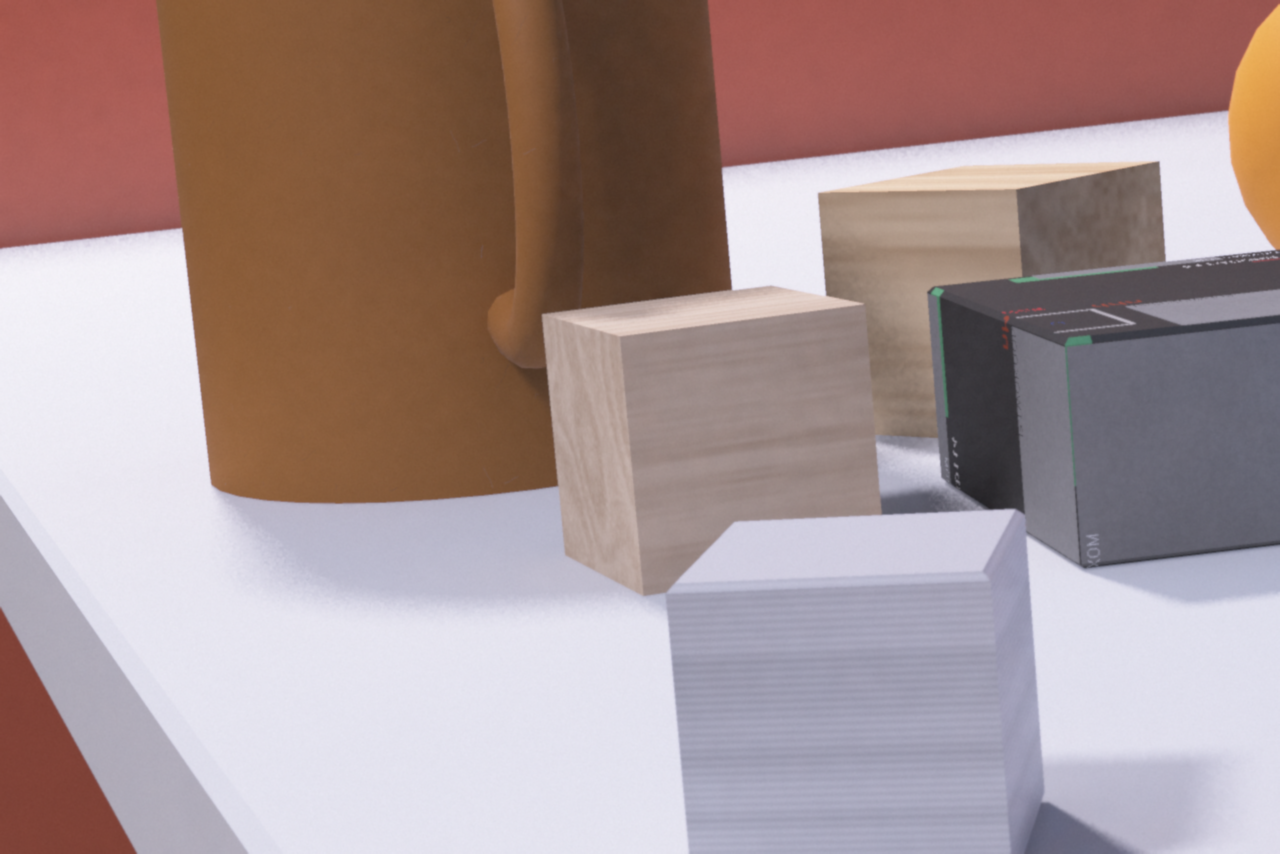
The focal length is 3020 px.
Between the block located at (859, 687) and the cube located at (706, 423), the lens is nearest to the block.
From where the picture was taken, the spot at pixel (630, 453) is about 0.385 metres away.
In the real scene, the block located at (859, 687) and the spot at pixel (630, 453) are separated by 0.132 metres, point to point.
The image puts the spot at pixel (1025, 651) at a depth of 0.272 metres.
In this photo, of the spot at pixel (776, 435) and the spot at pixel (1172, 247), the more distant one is the spot at pixel (1172, 247).
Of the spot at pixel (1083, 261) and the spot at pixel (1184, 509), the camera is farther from the spot at pixel (1083, 261).
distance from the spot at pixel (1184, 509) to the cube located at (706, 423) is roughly 0.061 metres
